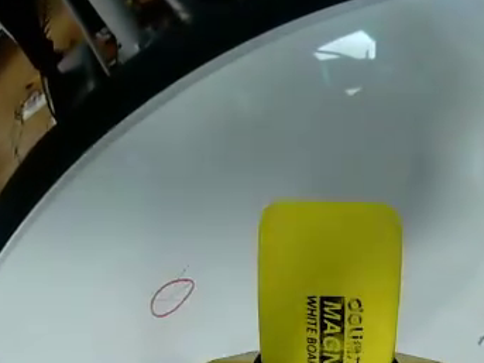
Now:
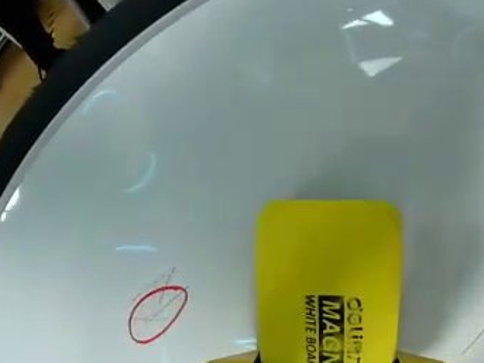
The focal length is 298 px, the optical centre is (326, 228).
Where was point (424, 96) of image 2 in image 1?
[345, 165]
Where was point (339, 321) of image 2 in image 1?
moved
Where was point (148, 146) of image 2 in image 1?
[168, 188]
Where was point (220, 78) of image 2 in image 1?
[216, 146]
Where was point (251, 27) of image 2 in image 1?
[237, 107]
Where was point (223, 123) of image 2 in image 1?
[218, 179]
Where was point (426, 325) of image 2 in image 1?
hidden
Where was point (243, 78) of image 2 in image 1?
[230, 148]
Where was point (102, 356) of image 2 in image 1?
[127, 327]
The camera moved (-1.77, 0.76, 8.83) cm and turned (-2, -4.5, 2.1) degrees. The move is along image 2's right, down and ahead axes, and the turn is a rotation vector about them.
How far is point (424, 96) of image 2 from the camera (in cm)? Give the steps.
In image 1: (345, 165)
Lens distortion: too large to triangulate
Estimated depth ≈ 12.8 cm
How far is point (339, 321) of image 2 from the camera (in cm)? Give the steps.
In image 1: it moved, so can't triangulate
Estimated depth ≈ 8.7 cm
